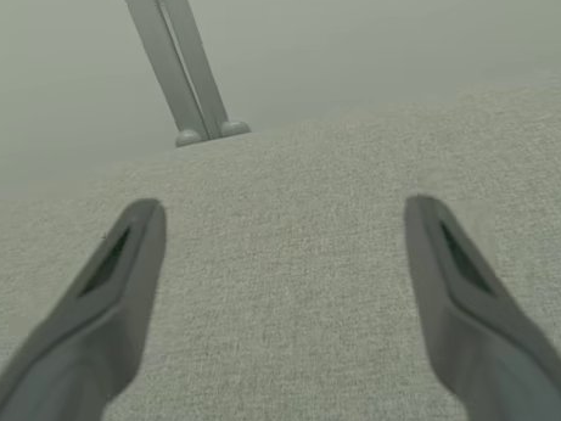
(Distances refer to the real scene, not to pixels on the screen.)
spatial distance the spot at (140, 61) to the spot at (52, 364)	0.744 m
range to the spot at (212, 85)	0.790 m
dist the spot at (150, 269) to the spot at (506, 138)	0.316 m
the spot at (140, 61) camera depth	0.771 m
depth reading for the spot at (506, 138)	0.366 m
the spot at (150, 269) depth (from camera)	0.098 m
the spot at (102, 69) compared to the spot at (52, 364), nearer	The spot at (52, 364)
